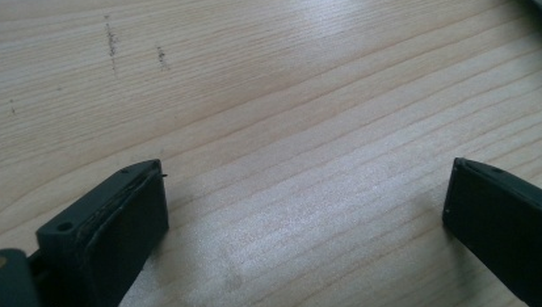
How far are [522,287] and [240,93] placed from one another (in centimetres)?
10.6

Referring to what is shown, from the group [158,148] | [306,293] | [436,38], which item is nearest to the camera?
[306,293]

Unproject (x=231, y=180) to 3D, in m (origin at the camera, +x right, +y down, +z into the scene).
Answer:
(-0.014, 0.010, 0.104)

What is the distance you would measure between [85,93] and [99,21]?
1.82 inches

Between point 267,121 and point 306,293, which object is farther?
point 267,121

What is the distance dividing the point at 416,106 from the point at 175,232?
104 mm

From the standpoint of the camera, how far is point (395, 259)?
0.090 metres

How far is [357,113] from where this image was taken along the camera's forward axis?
0.376 ft

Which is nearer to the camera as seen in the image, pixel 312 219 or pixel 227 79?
pixel 312 219

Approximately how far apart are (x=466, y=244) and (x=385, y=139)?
44mm

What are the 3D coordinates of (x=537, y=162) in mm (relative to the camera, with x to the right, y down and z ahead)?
(98, 3, 102)

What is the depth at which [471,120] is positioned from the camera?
0.366ft

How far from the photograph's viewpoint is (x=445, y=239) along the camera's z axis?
0.304ft

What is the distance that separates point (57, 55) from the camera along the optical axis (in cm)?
13.6

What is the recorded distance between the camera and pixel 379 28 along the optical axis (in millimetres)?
136

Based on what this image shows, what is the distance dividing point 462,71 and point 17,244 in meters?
0.185

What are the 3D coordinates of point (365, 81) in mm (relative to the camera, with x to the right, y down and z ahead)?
(41, -31, 122)

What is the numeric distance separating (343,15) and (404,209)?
3.89 inches

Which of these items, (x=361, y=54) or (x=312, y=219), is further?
(x=361, y=54)

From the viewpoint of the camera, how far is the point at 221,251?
0.306 feet

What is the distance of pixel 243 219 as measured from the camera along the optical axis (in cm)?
9.8

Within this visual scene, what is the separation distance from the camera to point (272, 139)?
0.364 ft

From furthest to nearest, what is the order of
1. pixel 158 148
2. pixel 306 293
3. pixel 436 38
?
1. pixel 436 38
2. pixel 158 148
3. pixel 306 293
